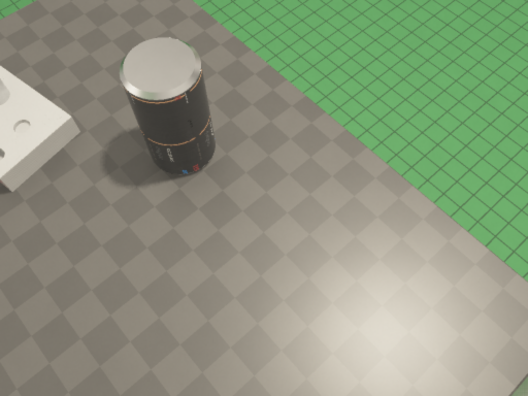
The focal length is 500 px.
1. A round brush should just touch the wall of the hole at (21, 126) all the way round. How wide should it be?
Around 0.016 meters
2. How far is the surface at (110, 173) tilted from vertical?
Around 90°
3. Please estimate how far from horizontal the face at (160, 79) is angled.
Around 0°
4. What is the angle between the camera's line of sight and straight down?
Around 28°
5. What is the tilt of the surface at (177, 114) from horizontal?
Around 90°
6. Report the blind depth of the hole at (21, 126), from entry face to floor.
Around 0.004 meters
